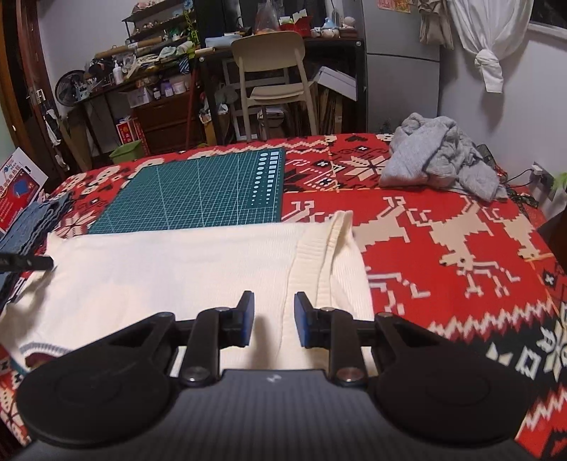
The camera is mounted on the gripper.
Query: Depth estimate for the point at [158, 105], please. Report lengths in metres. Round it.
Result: Maybe 1.57 metres.
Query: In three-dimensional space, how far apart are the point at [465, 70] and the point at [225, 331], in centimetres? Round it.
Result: Just about 172 centimetres.
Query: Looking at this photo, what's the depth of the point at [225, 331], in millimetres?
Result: It's 89 millimetres away.
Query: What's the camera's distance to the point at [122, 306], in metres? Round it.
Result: Around 0.21 metres.
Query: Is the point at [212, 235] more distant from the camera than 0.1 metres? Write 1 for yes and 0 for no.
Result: 1
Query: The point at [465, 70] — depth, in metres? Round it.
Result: Approximately 0.97 metres.
